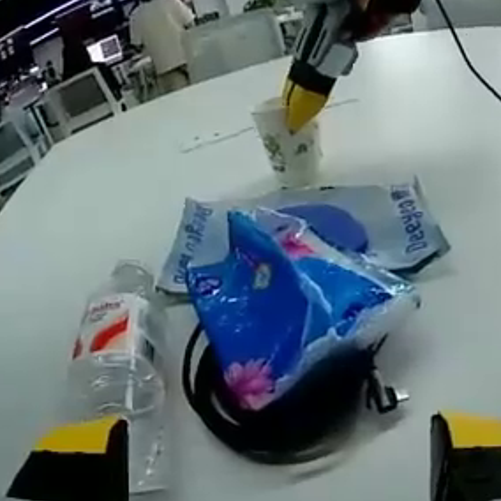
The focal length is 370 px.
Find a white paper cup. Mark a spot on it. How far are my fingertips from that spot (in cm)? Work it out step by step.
Where the fingertips would meet: pixel (272, 400), depth ~ 12.4 cm
White paper cup: pixel (293, 154), depth ~ 35.8 cm
Ahead = object depth - fingertip depth = 35.8 - 12.4 = 23.4 cm
Right of the fingertips ~ 1.6 cm
Down from the fingertips ~ -15.1 cm
Straight-line distance = sqrt(ahead**2 + right**2 + down**2) = sqrt(23.4**2 + 1.6**2 + (-15.1)**2) = 27.9 cm
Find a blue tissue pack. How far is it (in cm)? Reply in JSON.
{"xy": [290, 300], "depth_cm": 20.0}
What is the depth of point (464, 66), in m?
0.64
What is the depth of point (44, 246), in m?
0.44
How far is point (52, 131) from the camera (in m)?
2.66
